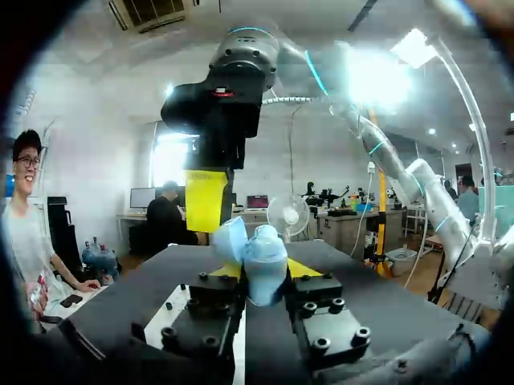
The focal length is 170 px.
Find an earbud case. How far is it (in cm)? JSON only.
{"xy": [254, 258], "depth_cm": 7.8}
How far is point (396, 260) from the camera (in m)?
1.145
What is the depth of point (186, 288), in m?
0.307
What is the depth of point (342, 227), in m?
1.406
